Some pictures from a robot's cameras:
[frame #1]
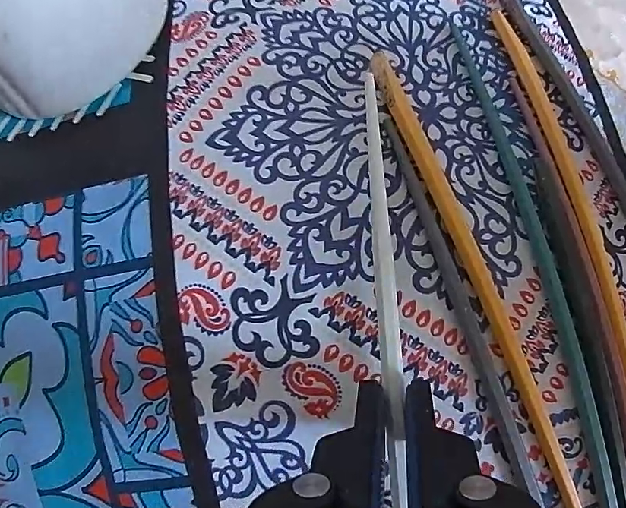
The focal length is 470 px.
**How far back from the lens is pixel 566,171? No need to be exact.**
15 cm

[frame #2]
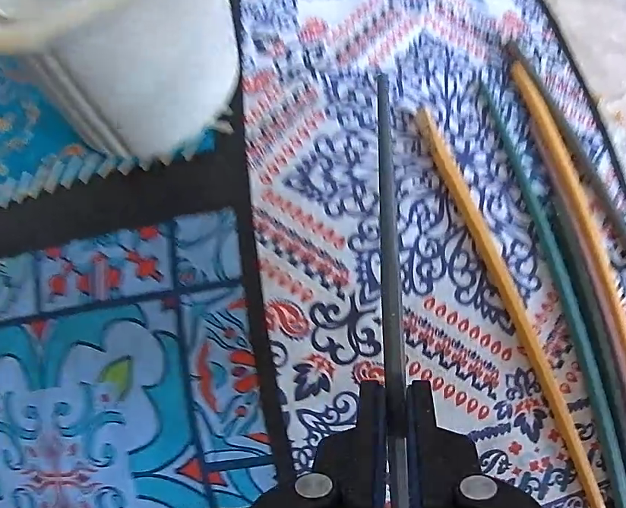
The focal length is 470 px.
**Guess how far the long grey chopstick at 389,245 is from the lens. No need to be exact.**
13 cm

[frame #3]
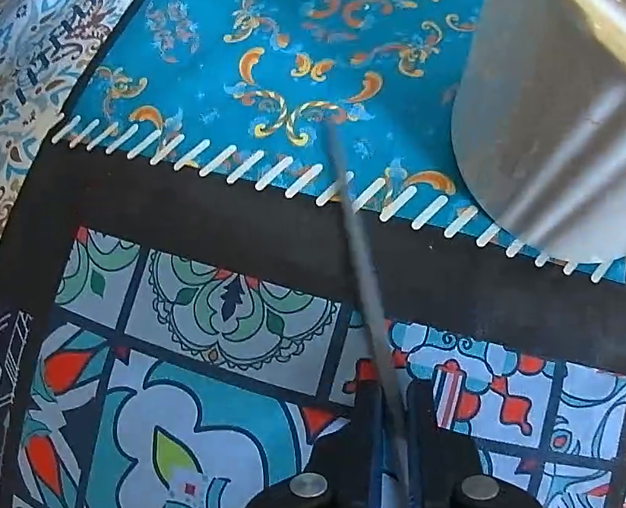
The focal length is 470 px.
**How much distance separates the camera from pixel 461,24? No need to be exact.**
16 cm

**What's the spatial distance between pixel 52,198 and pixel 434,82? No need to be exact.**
14 cm

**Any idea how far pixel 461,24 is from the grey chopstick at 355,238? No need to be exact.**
10 cm

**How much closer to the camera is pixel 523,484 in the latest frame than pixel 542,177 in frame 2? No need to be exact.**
7 cm

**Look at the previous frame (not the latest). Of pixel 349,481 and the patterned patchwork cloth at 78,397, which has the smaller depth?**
pixel 349,481

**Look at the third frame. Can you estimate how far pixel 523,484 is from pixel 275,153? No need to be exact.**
13 cm

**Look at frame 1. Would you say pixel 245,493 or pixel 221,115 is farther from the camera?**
pixel 221,115

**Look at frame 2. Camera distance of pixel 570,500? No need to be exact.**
14 cm

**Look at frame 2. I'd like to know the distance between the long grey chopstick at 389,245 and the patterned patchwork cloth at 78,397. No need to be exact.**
14 cm

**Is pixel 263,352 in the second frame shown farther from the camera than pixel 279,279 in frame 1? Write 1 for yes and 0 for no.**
1

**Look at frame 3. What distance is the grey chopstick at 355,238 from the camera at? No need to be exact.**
14 cm

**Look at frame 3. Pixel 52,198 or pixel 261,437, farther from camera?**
pixel 52,198

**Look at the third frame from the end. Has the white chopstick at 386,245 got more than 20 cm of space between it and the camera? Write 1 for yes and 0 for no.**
0

